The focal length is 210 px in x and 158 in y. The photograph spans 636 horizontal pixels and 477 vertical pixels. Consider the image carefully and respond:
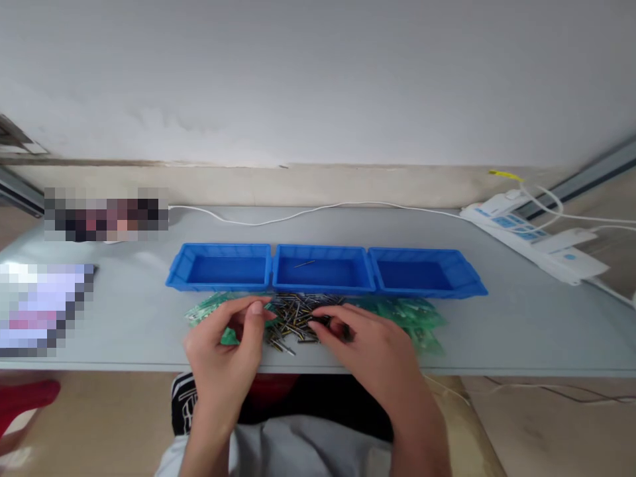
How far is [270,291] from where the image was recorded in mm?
325

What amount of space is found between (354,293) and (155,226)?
1.343 ft

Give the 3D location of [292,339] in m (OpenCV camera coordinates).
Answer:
(-0.036, 0.184, 0.282)

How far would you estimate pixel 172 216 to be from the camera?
381mm

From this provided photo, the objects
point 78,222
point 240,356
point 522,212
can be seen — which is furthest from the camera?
point 522,212

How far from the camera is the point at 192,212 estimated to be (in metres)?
0.393

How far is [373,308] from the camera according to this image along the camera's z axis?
31.7cm

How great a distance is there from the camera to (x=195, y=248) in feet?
1.049

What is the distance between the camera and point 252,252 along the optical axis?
1.132 ft

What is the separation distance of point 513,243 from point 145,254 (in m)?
0.709

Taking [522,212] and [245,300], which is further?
[522,212]

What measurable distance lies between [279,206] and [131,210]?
295 mm

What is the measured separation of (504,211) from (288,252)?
17.94 inches

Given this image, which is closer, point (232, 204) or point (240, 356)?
point (240, 356)

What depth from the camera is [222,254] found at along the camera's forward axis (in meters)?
0.344

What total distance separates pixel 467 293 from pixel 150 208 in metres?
0.574

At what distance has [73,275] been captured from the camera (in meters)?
0.287

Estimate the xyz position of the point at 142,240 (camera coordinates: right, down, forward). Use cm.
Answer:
(-33.7, 0.6, 34.7)

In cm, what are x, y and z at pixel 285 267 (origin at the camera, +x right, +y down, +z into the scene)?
(-5.8, 6.7, 36.0)

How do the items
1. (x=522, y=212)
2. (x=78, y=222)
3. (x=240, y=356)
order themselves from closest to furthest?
(x=240, y=356)
(x=78, y=222)
(x=522, y=212)

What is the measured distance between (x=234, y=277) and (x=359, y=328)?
22.3cm

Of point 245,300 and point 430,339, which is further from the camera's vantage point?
point 430,339

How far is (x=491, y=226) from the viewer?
19.52 inches
